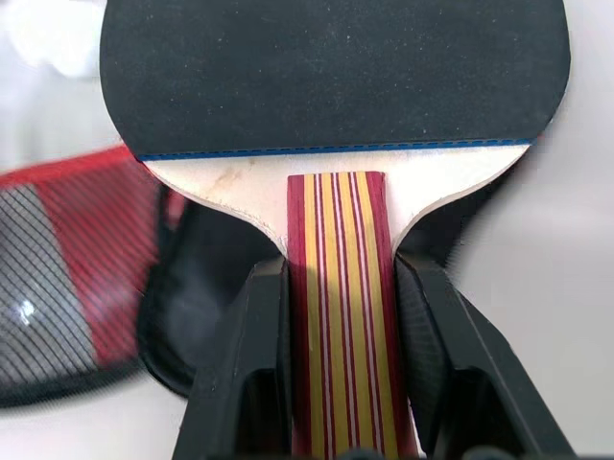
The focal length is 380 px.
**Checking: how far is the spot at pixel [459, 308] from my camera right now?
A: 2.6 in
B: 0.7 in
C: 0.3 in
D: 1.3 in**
A

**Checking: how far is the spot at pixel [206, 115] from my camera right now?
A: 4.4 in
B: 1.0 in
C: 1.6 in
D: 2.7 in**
A

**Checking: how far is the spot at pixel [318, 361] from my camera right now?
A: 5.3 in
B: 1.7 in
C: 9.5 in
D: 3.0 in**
D

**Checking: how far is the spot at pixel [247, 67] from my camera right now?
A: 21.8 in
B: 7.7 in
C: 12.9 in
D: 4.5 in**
D

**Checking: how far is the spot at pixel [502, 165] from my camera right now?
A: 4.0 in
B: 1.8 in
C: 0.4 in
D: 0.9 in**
A

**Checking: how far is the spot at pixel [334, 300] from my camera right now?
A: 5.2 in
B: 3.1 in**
B

